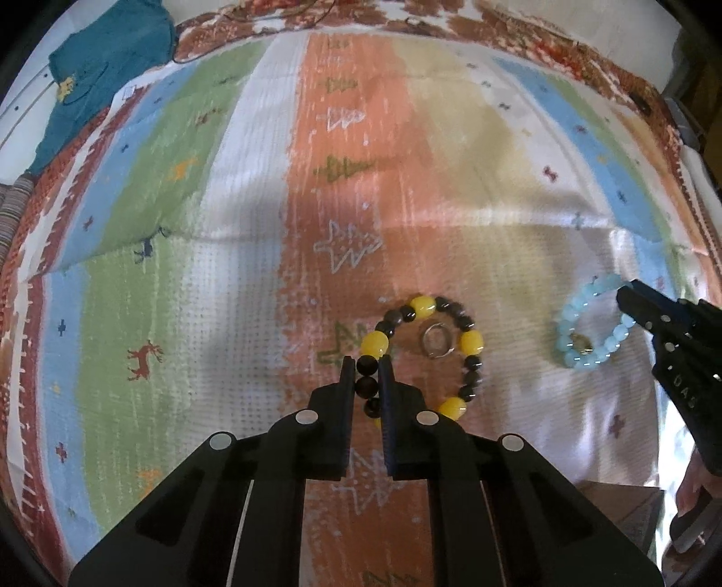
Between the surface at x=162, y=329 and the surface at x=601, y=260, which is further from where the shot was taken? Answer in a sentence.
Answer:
Of the surface at x=601, y=260 and the surface at x=162, y=329, the more remote from the camera is the surface at x=601, y=260.
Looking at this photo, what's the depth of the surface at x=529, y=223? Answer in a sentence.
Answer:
The photo places the surface at x=529, y=223 at a depth of 176 millimeters.
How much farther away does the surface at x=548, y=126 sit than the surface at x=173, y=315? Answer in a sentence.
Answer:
The surface at x=548, y=126 is farther from the camera than the surface at x=173, y=315 by 91 millimeters.
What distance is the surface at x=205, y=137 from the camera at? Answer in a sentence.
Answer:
The photo places the surface at x=205, y=137 at a depth of 195 millimeters.
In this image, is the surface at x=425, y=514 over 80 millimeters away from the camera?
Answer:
yes
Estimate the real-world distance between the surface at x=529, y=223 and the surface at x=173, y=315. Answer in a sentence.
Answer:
Going straight from the surface at x=529, y=223 to the surface at x=173, y=315 covers 253 millimeters.
